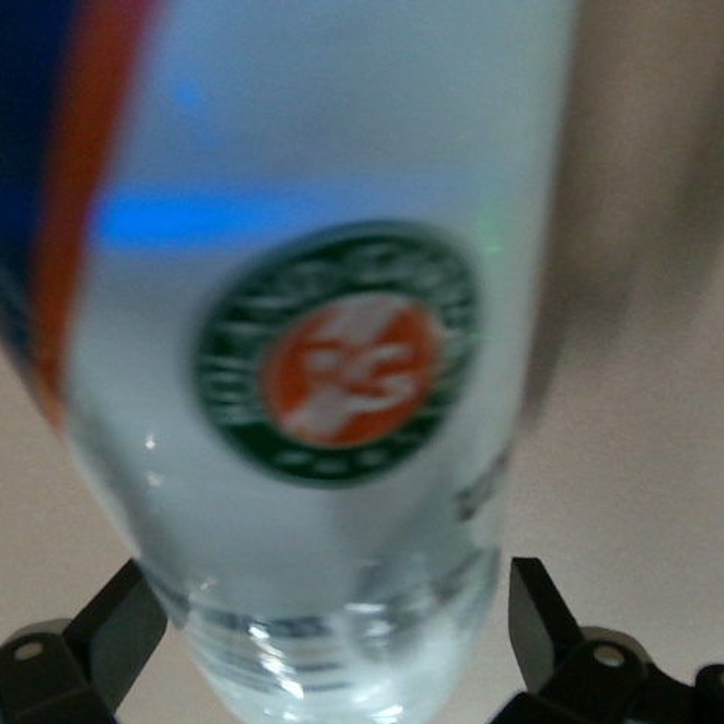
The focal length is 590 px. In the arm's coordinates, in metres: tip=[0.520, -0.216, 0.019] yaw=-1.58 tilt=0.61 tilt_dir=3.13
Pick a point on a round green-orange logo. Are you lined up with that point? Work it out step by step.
Round green-orange logo: at (328, 379)
Going straight down, the gripper lands at: (339, 589)
Offset right in the picture ≈ 0.002 m
Offset up in the picture ≈ 0.081 m
Picture right, in the arm's axes = (cos(yaw), sin(yaw)) = (cos(-1.58), sin(-1.58)) = (-0.009, -1.000)
Picture up, in the arm's axes = (-sin(yaw), cos(yaw)) = (1.000, -0.009)
Move = offset right * picture right + offset up * picture up = 0.002 * (-0.009, -1.000) + 0.081 * (1.000, -0.009) = (0.081, -0.003) m
New position = tip + move = (0.520, -0.216) + (0.081, -0.003) = (0.601, -0.219) m
Distance to move = sqrt(0.081^2 + (-0.003)^2) = 0.081 m
Lined up (within 0.02 m)? 0.081 >= 0.02, so no
